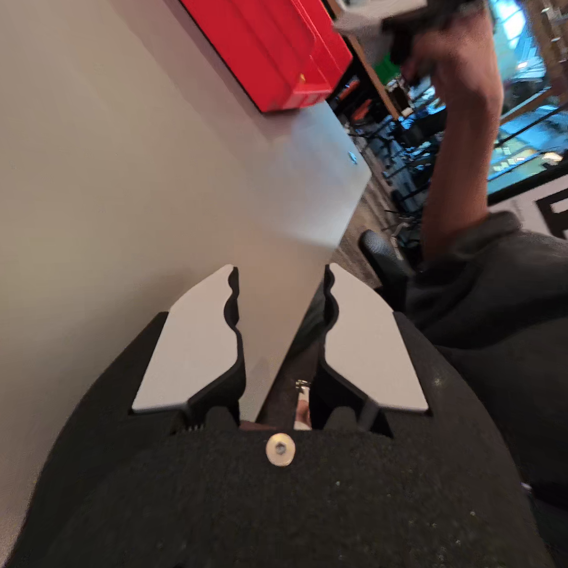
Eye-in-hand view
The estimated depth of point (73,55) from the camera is 17.4 cm.
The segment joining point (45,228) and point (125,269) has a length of 4.1 cm.
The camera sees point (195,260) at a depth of 18.3 cm.
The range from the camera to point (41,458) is 10.1 cm.
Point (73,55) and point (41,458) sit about 25.7 cm from each other.
